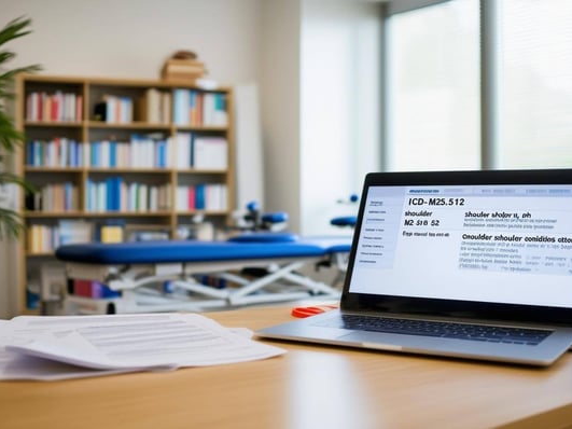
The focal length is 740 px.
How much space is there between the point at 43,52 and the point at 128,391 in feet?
17.5

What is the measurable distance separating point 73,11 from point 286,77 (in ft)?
5.56

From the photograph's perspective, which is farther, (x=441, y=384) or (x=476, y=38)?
(x=476, y=38)

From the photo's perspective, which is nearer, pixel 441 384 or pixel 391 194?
pixel 441 384

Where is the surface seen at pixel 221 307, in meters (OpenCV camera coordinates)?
(-0.37, 0.53, 4.21)

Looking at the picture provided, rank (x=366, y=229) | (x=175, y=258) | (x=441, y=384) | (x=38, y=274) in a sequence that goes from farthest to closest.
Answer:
(x=38, y=274) > (x=175, y=258) > (x=366, y=229) > (x=441, y=384)

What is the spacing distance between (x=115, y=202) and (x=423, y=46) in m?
2.60

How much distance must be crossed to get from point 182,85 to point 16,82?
1.21 meters

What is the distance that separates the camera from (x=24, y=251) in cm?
543

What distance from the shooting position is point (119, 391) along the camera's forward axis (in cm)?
72

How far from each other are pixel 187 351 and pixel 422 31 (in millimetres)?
5015

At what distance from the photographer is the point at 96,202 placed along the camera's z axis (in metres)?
5.64

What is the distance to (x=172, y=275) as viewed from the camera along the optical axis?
3.84 m

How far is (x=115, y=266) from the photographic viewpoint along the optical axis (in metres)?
3.73

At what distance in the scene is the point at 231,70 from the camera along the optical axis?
6235 mm

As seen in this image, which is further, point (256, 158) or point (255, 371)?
point (256, 158)

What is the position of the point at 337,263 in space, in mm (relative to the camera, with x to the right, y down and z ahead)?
(303, 287, 4346)

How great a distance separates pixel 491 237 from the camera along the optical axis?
1096mm

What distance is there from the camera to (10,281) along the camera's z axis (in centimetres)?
553

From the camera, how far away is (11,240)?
5446mm

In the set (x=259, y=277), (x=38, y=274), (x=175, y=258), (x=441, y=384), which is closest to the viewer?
(x=441, y=384)

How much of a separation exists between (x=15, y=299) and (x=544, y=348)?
5.14 meters

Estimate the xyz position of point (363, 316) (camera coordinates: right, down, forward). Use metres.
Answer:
(0.12, 0.16, 1.13)
